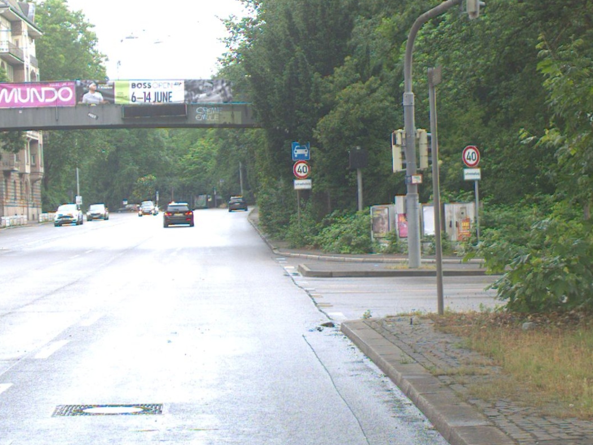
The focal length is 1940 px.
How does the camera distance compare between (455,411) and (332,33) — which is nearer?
(455,411)

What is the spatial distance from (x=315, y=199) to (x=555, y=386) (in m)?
56.6

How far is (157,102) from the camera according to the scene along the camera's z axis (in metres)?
74.2

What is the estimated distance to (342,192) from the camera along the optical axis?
205 feet

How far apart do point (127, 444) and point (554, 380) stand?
142 inches

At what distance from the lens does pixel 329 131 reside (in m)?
63.0

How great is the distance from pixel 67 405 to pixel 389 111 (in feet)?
152

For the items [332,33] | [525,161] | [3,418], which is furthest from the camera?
[332,33]

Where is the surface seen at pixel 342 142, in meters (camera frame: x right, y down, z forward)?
(1.44, -2.52, 61.47)

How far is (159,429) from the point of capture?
13.4 meters

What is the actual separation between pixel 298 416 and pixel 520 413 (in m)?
1.83

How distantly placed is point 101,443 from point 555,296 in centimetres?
946

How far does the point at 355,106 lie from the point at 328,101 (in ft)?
3.03

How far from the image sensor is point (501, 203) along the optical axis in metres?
54.8

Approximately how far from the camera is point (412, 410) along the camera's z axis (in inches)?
563

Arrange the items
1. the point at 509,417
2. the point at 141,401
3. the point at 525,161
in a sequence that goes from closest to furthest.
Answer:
the point at 509,417
the point at 141,401
the point at 525,161

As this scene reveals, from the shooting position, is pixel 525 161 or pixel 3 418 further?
pixel 525 161

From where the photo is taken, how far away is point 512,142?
57052 millimetres

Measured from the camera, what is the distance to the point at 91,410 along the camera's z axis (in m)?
14.8

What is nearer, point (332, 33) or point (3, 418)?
point (3, 418)

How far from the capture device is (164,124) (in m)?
76.3

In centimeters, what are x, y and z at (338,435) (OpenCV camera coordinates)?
(28, 142, 1301)

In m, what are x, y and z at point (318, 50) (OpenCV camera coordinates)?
(0.72, -5.45, 62.11)
